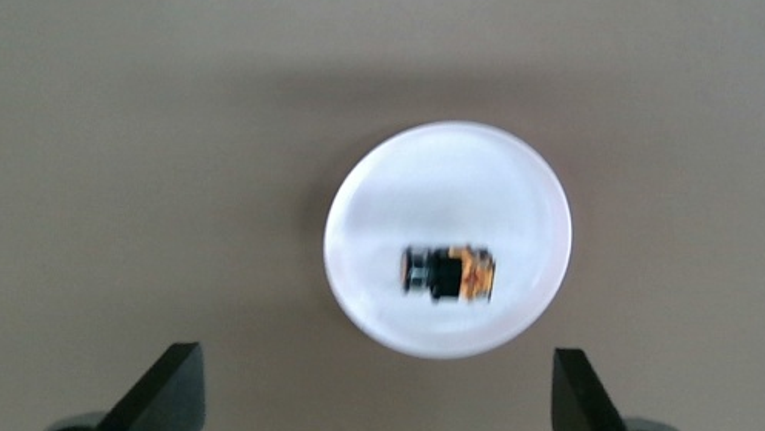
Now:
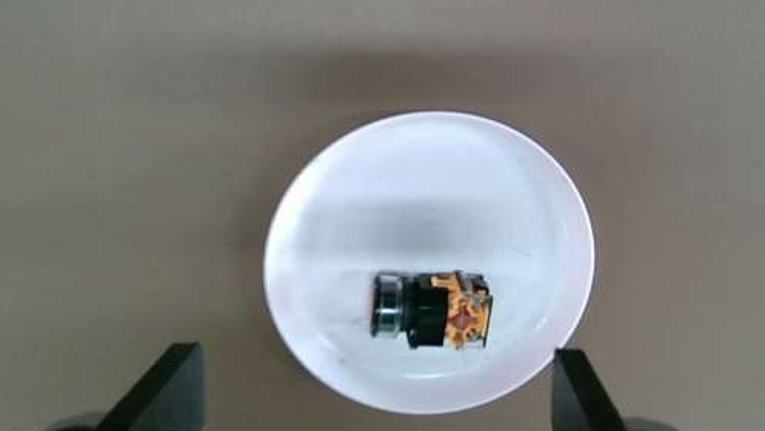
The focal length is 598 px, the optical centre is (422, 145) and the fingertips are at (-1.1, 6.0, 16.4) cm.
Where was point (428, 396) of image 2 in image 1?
[448, 343]
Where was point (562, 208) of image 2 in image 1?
[547, 198]
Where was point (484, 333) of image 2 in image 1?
[488, 291]
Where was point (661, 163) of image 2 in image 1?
[623, 162]
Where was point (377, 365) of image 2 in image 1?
[408, 319]
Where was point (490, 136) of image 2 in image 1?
[492, 141]
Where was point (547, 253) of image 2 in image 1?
[536, 232]
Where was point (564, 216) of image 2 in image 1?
[549, 204]
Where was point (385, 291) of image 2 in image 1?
[414, 260]
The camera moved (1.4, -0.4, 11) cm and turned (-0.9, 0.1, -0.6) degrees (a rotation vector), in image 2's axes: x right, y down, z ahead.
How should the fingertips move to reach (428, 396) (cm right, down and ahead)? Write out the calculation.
Match in image 1: (448, 343)
Lens distortion: small
With the camera's turn undone = (448, 343) rotated by (0.9, -0.1, 0.6) degrees = (445, 333)
Parallax in y = 333 - 396 = -63 px
Pixels from centre = 333 - 145 = 188 px
Depth = (focal length * move down - pixels from centre * move ahead) / parallax = (598 * (-0.4) - 188 * 11) / (-63) = (-239.2 - 2068) / (-63) = -2307.2 / (-63) = 36.6 cm
Right of the camera = (x - centre x) * depth / focal length = (428 - 422) * 36.6 / 598 = 0.4 cm
Down from the camera = (y - centre y) * depth / focal length = (396 - 145) * 36.6 / 598 = 15.4 cm
From the fingertips = (right, down, depth) - fingertips = (0.4, 15.4, 36.6) - (-1.1, 6.0, 16.4) = (1.5, 9.4, 20.2) cm
Is that point where the fingertips would close? no
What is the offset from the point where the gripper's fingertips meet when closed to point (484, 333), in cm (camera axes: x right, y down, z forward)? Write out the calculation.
Match in image 1: (488, 291)
Lens distortion: small
With the camera's turn undone = (488, 291) rotated by (0.9, -0.1, 0.6) degrees = (485, 282)
Parallax in y = 282 - 333 = -51 px
Pixels from centre = 282 - 145 = 137 px
Depth = (focal length * move down - pixels from centre * move ahead) / parallax = (598 * (-0.4) - 137 * 11) / (-51) = (-239.2 - 1507) / (-51) = -1746.2 / (-51) = 34.2 cm
Right of the camera = (x - centre x) * depth / focal length = (484 - 422) * 34.2 / 598 = 3.5 cm
Down from the camera = (y - centre y) * depth / focal length = (333 - 145) * 34.2 / 598 = 10.8 cm
From the fingertips = (right, down, depth) - fingertips = (3.5, 10.8, 34.2) - (-1.1, 6.0, 16.4) = (4.6, 4.8, 17.8) cm
Is that point where the fingertips would close? no
